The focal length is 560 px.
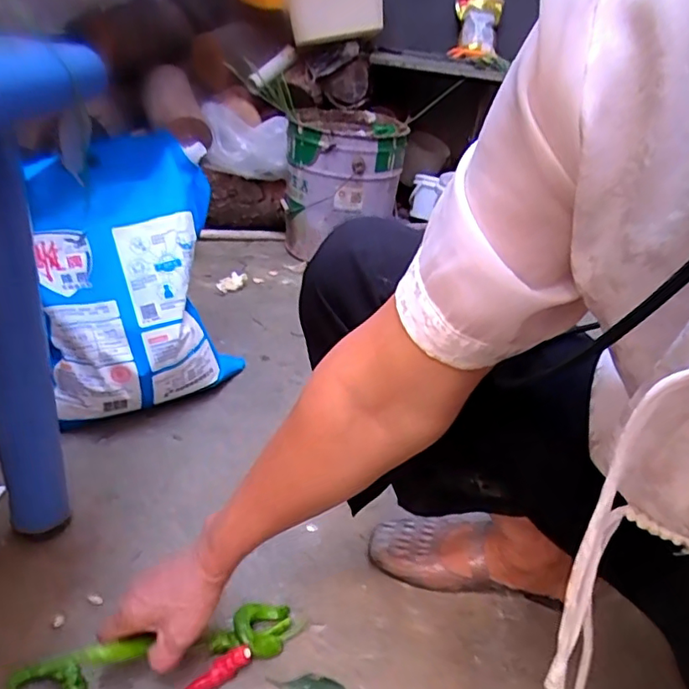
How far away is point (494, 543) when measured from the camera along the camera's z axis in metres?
0.580

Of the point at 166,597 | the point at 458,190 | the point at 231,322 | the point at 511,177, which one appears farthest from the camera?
the point at 231,322

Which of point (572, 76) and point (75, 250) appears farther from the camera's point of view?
point (75, 250)

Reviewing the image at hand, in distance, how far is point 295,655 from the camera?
21.13 inches

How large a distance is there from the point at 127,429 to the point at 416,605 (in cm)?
45.2

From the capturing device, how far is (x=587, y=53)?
0.222 meters

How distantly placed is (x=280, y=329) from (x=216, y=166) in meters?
0.453

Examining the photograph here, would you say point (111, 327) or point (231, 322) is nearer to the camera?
point (111, 327)

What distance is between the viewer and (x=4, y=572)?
0.586 meters

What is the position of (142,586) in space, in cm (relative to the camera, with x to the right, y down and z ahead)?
(-17.2, 20.6, 47.6)

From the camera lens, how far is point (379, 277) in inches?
16.21

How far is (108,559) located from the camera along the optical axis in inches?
23.84

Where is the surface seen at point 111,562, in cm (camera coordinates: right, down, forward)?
(-25.1, 23.5, 60.2)

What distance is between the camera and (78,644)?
0.530m

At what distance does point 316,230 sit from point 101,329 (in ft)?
2.138

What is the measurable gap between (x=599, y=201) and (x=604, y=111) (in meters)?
0.037

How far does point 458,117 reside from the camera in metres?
1.513

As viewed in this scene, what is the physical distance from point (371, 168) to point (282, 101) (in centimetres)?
23.3

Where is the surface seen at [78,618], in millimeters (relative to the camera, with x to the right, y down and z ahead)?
(-260, 267, 546)

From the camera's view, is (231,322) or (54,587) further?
(231,322)

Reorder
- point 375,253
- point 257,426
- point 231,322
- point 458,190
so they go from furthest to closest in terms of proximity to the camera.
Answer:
point 231,322 > point 257,426 > point 375,253 > point 458,190

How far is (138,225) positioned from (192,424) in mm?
288

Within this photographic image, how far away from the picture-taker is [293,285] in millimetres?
1242
